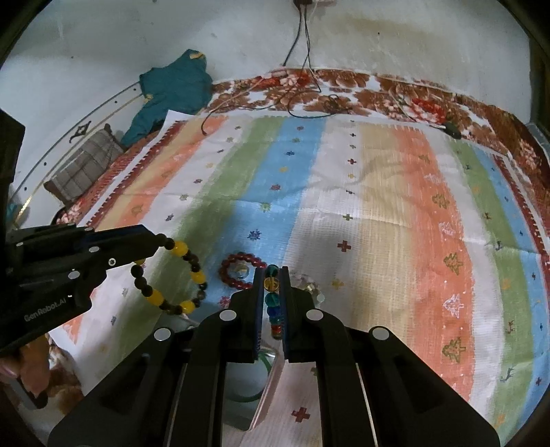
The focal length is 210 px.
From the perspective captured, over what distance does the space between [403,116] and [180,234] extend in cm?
72.4

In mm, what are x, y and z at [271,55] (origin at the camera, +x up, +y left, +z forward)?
(771, 15, 733)

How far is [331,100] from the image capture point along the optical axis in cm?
63.6

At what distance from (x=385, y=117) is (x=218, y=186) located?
0.545 meters

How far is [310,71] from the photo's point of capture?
73.2 centimetres

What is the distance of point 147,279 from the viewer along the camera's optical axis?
0.995ft

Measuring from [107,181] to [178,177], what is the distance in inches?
14.79

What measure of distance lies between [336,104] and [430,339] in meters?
0.710

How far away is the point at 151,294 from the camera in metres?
0.135

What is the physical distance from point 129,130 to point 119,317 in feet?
2.735

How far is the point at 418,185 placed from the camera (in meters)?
0.345

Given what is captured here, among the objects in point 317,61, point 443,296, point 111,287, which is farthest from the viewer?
point 317,61

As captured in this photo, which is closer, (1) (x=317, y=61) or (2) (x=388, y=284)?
(2) (x=388, y=284)

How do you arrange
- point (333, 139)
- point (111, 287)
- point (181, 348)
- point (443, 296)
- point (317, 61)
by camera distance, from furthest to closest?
point (317, 61), point (333, 139), point (111, 287), point (443, 296), point (181, 348)

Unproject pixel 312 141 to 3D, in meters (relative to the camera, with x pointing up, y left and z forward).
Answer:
(0.204, -0.092, 0.486)

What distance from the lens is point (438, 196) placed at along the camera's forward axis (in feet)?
1.058

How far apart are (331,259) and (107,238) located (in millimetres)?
262

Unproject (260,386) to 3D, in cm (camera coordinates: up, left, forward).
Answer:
(-18.7, 1.6, 19.1)

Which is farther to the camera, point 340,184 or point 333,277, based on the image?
point 340,184

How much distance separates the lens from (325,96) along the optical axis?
2.154ft

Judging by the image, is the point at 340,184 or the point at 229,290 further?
the point at 340,184

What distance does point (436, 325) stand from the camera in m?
0.195

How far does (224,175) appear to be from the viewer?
0.451m
